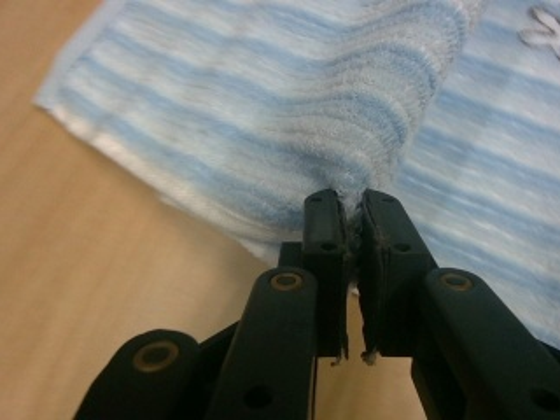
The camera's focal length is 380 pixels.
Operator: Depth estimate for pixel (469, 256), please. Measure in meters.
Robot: About 0.137m from the camera.
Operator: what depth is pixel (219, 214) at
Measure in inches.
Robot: Somewhere near 6.4in.
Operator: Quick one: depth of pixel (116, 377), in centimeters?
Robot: Maybe 5.6cm.
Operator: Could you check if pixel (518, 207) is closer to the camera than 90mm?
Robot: No.
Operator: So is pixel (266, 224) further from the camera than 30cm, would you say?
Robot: No.
